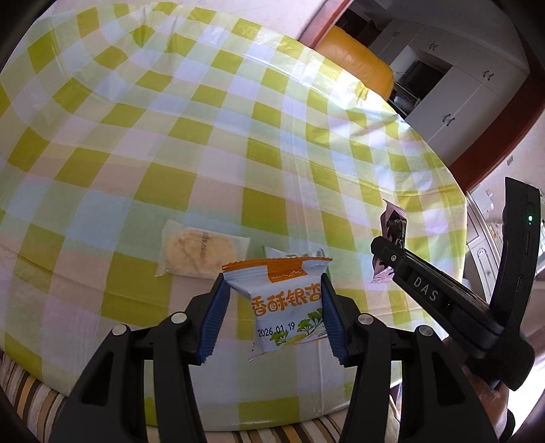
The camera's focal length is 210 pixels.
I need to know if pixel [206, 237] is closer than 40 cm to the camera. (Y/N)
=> Y
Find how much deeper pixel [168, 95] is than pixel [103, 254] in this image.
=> About 13.6 cm
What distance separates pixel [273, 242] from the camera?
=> About 22.2 cm
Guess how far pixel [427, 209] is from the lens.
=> About 37.0 cm
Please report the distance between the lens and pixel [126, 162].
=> About 18.4 cm
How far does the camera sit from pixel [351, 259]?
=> About 26.7 cm
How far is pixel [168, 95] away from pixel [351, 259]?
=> About 38.4 cm
